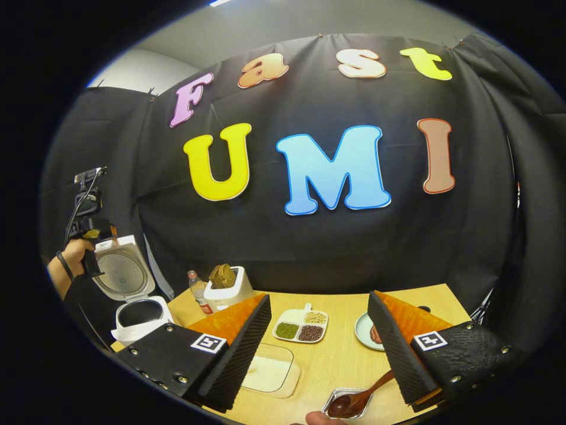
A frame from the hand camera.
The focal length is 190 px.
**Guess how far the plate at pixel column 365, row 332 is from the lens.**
39.1 centimetres

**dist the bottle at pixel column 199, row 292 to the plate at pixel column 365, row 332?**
52.4 centimetres

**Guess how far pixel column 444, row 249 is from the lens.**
49.7 centimetres

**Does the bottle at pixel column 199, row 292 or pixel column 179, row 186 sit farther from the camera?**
pixel column 179, row 186

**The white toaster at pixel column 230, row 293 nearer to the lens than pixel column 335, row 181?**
yep

